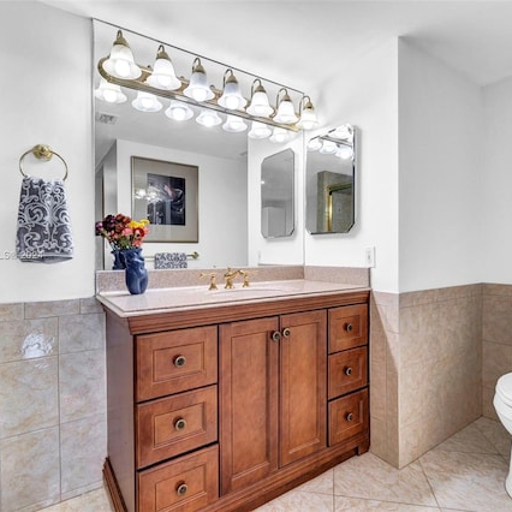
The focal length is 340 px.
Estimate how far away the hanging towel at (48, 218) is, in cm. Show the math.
Opposite edges: (40, 178), (40, 260)
Actual size ≈ 33.4 cm
Apparent size = 260 − 178 = 82 px
Depth = focal length × actual size / apparent size = 340 × 33.4 / 82 = 138.5 cm
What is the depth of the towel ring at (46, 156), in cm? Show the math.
Opposite edges: (18, 164), (68, 164)
Actual size ≈ 21.4 cm
Apparent size = 68 − 18 = 50 px
Depth = focal length × actual size / apparent size = 340 × 21.4 / 50 = 145.5 cm
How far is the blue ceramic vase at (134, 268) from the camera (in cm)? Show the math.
Opposite edges: (133, 248), (139, 294)
Actual size ≈ 22.1 cm
Apparent size = √((139 − 133)² + (294 − 248)²) = 46 px
Depth = focal length × actual size / apparent size = 340 × 22.1 / 46 = 163.3 cm
